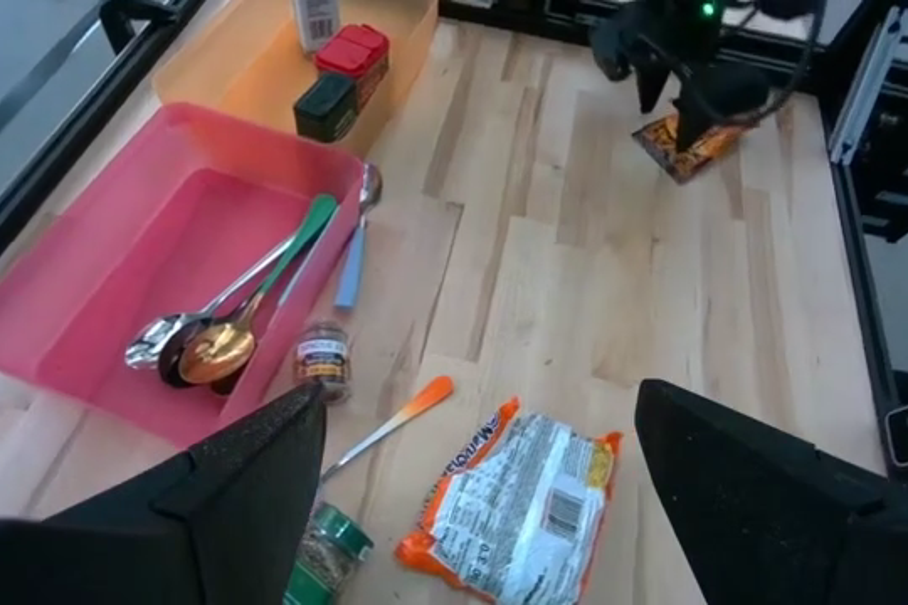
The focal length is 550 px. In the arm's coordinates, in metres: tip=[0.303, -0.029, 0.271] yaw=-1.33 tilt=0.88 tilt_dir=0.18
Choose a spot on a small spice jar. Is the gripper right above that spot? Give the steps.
Small spice jar: pixel (335, 543)
Going straight down, the gripper lands at: (421, 552)
Offset right in the picture: about -0.052 m
Offset up in the picture: about 0.001 m
Picture right, in the arm's axes = (cos(yaw), sin(yaw)) = (cos(-1.33), sin(-1.33)) = (0.238, -0.971)
Picture up, in the arm's axes = (-sin(yaw), cos(yaw)) = (0.971, 0.238)
Move = offset right * picture right + offset up * picture up = -0.052 * (0.238, -0.971) + 0.001 * (0.971, 0.238) = (-0.011, 0.051) m
New position = tip + move = (0.303, -0.029) + (-0.011, 0.051) = (0.292, 0.022) m
Length of the move = sqrt((-0.011)^2 + 0.051^2) = 0.052 m
Lined up (within 0.02 m)? 0.052 >= 0.02, so no
